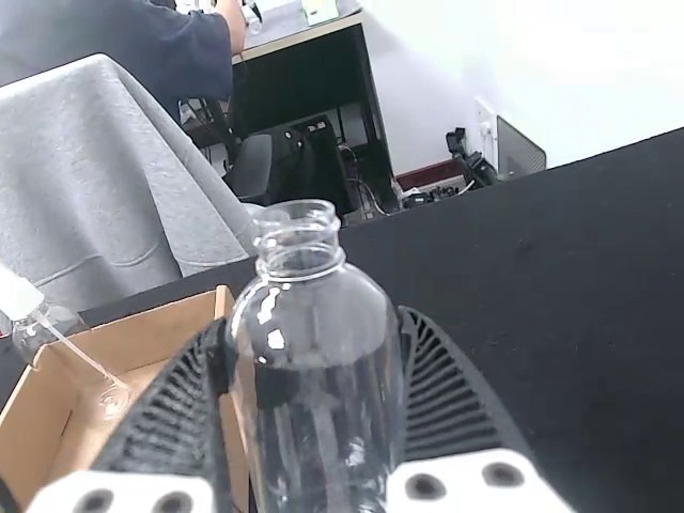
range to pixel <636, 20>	25.2 inches
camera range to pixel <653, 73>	25.5 inches
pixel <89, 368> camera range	14.3 inches
